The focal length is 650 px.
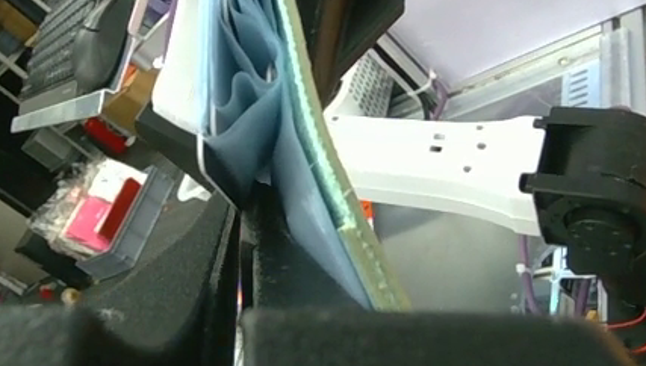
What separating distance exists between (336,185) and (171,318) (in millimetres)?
36

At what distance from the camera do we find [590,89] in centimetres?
63.7

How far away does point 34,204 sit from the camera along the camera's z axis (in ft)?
13.279

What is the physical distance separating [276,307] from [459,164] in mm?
357

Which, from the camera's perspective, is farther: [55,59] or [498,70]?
[498,70]

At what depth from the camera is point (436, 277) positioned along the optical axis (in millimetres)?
637

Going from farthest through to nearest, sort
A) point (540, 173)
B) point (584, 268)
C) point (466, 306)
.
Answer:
point (466, 306)
point (584, 268)
point (540, 173)

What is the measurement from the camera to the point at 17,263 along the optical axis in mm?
4061

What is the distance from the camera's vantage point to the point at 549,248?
1.837 ft

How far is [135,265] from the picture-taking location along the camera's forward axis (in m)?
3.523

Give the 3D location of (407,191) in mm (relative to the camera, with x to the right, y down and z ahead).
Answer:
(56, 5, 447)

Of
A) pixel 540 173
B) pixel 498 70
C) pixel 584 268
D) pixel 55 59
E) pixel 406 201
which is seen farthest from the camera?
pixel 498 70

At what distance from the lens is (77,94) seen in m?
0.585

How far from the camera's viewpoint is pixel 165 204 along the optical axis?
372.7 cm

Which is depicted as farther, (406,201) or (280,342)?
(406,201)

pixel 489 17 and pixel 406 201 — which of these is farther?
pixel 489 17

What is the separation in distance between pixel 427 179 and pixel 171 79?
194 millimetres

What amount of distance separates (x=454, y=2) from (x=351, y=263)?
658 mm

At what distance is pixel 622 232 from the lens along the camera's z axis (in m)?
0.381

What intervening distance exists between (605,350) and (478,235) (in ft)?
2.007

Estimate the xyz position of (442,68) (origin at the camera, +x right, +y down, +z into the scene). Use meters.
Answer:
(0.143, -0.139, 0.788)

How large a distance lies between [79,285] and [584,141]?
3.934 meters

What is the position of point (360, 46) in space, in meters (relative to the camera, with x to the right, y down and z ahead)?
(0.011, -0.039, 0.186)
